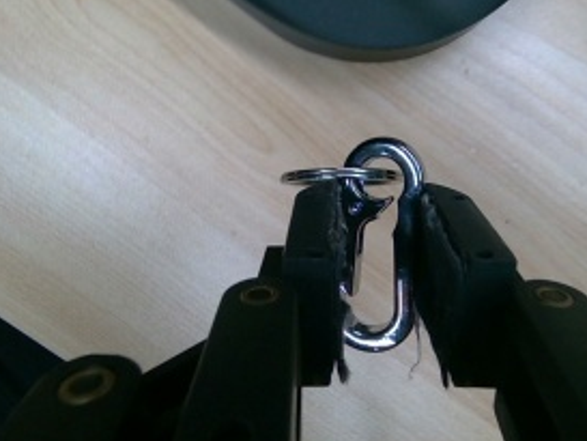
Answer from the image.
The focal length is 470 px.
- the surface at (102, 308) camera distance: 222 millimetres
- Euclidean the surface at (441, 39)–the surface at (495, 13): 37 millimetres
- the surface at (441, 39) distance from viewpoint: 177 millimetres
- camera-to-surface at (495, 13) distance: 191 millimetres
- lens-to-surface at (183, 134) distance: 209 millimetres
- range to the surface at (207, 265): 216 millimetres
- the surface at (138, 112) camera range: 209 millimetres
